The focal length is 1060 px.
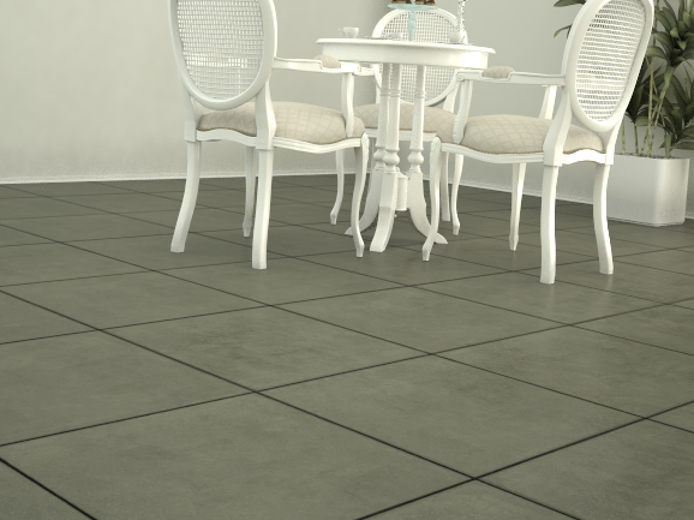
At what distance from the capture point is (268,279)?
139 inches

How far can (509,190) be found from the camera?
6940 millimetres

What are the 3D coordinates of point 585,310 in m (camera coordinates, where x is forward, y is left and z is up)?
(3.37, -0.74, -0.15)

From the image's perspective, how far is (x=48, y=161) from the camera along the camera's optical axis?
5.82 meters

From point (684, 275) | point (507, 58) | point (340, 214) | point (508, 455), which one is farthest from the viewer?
point (507, 58)

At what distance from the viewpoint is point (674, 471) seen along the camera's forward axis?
2007 millimetres

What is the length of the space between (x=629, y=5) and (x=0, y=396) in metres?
2.60

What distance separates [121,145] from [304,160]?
4.86ft

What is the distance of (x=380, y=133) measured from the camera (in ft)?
14.5

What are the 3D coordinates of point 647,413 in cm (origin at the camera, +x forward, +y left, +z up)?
(234, -64, -32)

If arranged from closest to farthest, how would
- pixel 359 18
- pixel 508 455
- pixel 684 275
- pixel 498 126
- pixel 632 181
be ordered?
pixel 508 455 → pixel 498 126 → pixel 684 275 → pixel 632 181 → pixel 359 18

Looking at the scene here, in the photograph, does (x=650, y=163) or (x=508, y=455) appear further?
(x=650, y=163)

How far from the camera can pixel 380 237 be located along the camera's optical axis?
4270mm

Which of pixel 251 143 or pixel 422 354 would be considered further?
pixel 251 143

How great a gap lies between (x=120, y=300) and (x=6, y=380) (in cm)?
82

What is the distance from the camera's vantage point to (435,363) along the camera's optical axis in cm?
263

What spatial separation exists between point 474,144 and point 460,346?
1251mm

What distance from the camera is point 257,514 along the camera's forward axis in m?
1.68

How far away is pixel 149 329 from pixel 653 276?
2123 millimetres

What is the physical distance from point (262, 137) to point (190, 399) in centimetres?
160

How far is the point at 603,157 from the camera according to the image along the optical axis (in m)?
3.96

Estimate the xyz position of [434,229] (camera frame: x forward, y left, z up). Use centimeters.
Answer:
(404, -33, 12)

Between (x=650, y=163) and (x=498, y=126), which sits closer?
(x=498, y=126)
